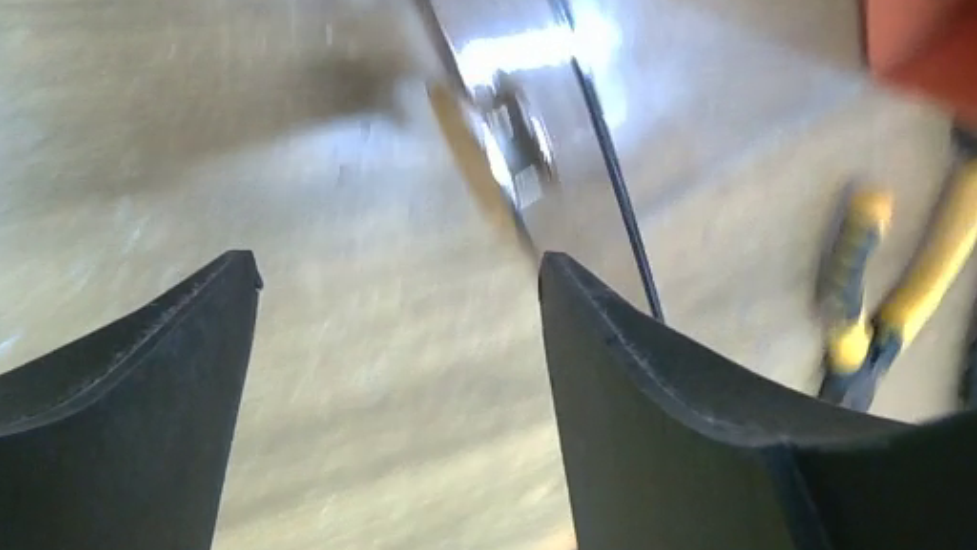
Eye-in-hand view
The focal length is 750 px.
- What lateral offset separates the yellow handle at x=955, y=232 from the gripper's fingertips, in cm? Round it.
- Estimate: 22cm right.
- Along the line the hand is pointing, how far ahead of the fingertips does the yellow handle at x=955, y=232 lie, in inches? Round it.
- 4in.
